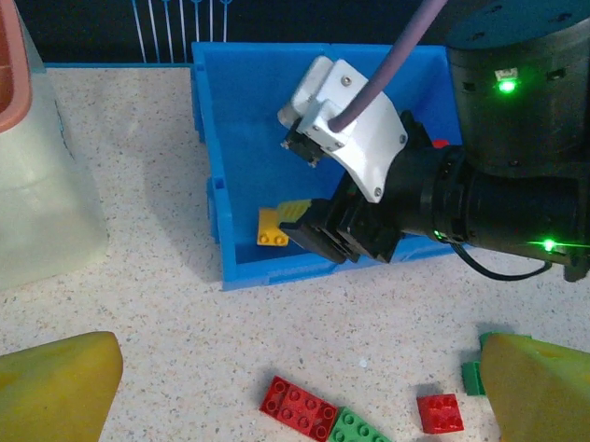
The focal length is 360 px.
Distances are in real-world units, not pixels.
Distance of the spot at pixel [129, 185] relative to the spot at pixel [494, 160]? Looks like 364 millimetres.
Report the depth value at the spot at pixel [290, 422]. I'd estimate 310 millimetres.
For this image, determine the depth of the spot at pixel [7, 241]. I'd say 264 millimetres.
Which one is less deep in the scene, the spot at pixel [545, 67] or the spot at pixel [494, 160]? It's the spot at pixel [545, 67].
